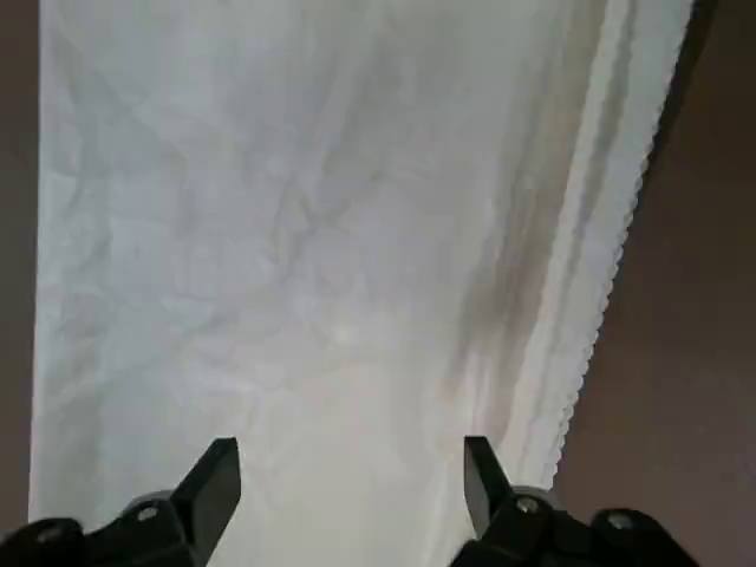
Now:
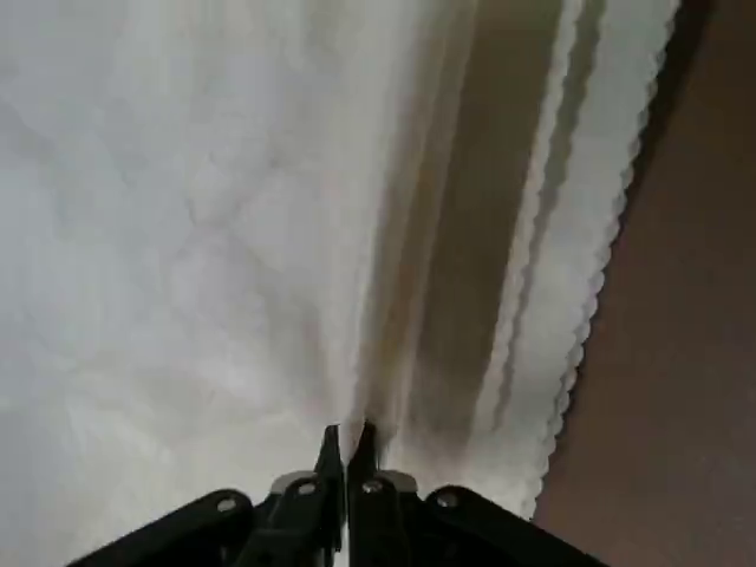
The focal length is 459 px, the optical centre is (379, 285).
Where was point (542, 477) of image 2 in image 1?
[579, 392]
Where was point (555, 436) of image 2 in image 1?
[588, 361]
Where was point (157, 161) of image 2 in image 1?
[277, 168]
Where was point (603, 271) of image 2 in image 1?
[622, 246]
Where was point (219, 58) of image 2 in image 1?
[335, 93]
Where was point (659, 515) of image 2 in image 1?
[659, 410]
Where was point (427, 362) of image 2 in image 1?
[493, 314]
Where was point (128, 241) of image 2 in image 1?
[246, 230]
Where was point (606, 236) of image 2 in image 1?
[624, 223]
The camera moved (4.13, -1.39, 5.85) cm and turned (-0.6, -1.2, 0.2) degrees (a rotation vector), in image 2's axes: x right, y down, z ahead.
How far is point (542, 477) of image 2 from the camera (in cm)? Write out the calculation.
In image 1: (579, 392)
Lens distortion: small
Without the rotation = (579, 392) rotated by (0.6, 1.2, -0.2) degrees = (590, 387)
Disparity in y = 387 − 477 = -90 px
Pixels from centre = 387 − 285 = 102 px
Depth = (focal length × move down − pixels from centre × move ahead) / disparity = (459 × (-1.39) − 102 × 5.85) / (-90) = (-638.01 − 596.7) / (-90) = -1234.71 / (-90) = 13.7 cm
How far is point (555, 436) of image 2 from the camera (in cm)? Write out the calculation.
In image 1: (588, 361)
Lens distortion: small
Without the rotation = (588, 361) rotated by (0.6, 1.2, -0.2) degrees = (600, 356)
Disparity in y = 356 − 436 = -80 px
Pixels from centre = 356 − 285 = 71 px
Depth = (focal length × move down − pixels from centre × move ahead) / disparity = (459 × (-1.39) − 71 × 5.85) / (-80) = (-638.01 − 415.35) / (-80) = -1053.36 / (-80) = 13.2 cm
